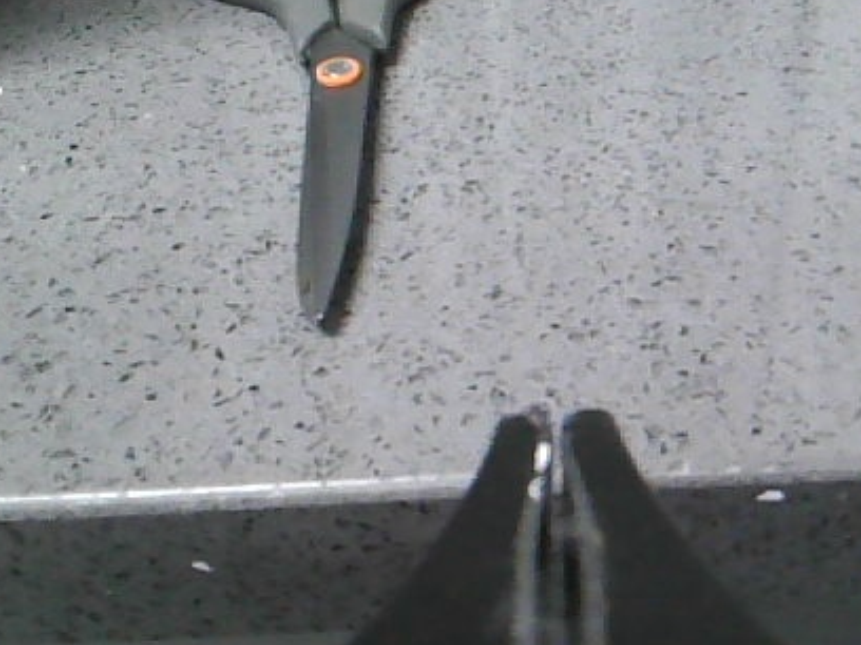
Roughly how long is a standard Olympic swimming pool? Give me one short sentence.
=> A standard Olympic swimming pool is 50 metres long.
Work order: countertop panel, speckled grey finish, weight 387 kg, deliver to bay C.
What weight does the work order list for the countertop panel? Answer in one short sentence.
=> The work order lists a weight of 387 kg.
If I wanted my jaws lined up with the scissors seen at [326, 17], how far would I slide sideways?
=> 58 mm left
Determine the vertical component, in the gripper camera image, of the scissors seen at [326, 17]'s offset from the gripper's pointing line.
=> 22 mm up
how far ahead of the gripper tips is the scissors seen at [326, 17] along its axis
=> approximately 173 mm
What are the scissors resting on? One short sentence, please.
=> The scissors are lying on a speckled light grey countertop.
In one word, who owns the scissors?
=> Unknown
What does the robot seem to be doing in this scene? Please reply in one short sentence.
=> The gripper seems to be approaching a pair of scissors, perhaps to pick it up.
